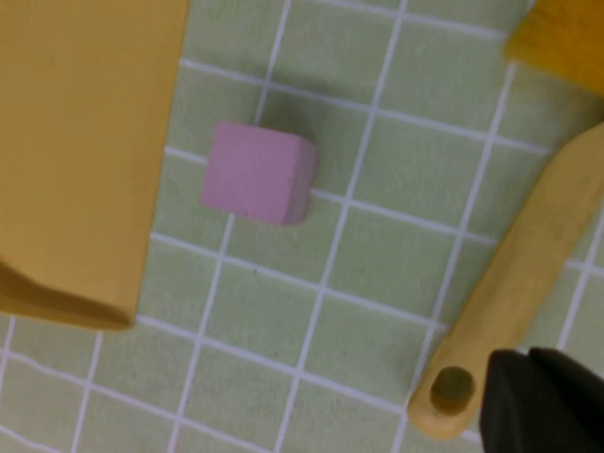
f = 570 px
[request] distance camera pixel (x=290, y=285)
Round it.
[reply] Roughly 25 cm.
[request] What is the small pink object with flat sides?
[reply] A pink cube or block
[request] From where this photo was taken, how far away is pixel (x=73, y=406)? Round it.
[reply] Close to 28 cm.
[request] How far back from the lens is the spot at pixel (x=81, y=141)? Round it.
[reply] Roughly 26 cm from the viewpoint.
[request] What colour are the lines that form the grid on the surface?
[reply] The grid lines are white or very pale.
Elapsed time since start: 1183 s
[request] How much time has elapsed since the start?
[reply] 1183 seconds
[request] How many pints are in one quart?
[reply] Two pints
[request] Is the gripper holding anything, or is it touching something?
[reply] It doesn't seem to be holding anything, though its dark tip overlaps the end of the wooden strip in view.
